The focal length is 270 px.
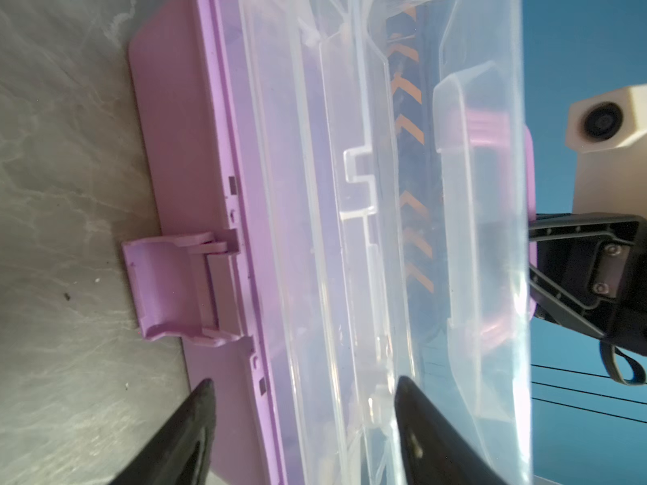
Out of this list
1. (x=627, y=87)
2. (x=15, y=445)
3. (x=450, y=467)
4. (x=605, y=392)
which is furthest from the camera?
(x=605, y=392)

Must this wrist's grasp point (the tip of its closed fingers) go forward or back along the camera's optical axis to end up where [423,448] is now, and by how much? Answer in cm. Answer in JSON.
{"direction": "back", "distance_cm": 1.8}

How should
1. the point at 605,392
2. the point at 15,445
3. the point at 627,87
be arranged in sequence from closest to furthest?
the point at 15,445 → the point at 627,87 → the point at 605,392

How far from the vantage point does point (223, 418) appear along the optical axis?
137 millimetres

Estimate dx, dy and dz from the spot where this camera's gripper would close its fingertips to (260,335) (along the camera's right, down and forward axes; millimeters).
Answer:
(-20, -12, 22)

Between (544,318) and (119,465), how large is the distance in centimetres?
26.2

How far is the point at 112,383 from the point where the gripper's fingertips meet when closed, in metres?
0.102

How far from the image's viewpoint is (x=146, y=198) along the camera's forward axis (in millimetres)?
141

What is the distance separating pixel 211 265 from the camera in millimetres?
114

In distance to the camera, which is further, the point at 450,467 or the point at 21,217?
the point at 21,217

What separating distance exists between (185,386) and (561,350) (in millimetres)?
748

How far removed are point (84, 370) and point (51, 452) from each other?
3.0cm

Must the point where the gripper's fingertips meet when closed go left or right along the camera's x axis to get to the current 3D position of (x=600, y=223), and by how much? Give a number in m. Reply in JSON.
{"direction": "right", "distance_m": 0.157}

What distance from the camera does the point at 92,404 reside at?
11.9 centimetres

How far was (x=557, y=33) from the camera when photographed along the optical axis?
19.97 inches

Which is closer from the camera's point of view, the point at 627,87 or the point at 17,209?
the point at 17,209

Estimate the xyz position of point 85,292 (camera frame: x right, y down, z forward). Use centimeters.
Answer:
(-10.9, 2.2, 11.7)

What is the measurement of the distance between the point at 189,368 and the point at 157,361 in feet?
0.060

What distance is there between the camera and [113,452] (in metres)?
0.127

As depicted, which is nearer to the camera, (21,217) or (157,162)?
(21,217)

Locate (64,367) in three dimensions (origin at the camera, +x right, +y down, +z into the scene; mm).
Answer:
(-112, 50, 111)

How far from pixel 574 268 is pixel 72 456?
0.894ft

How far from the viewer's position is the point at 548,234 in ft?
0.526

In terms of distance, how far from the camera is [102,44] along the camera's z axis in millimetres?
124

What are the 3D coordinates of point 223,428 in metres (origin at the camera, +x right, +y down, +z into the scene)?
(-0.052, 0.089, 0.138)

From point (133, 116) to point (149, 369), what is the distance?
4.96 inches

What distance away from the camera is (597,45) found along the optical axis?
48.7 centimetres
